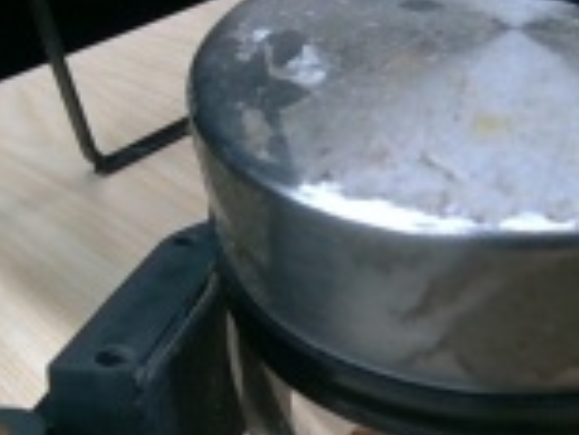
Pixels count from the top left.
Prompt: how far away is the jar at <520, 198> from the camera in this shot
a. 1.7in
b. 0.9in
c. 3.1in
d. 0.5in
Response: a. 1.7in

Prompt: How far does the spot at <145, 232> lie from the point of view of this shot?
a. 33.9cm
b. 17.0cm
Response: a. 33.9cm

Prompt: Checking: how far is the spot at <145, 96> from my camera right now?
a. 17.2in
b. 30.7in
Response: a. 17.2in

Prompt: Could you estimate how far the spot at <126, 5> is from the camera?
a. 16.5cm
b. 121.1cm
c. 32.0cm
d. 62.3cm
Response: b. 121.1cm

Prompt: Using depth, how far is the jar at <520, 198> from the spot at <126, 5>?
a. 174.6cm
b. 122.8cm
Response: b. 122.8cm

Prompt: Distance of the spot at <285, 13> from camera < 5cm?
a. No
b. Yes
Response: a. No

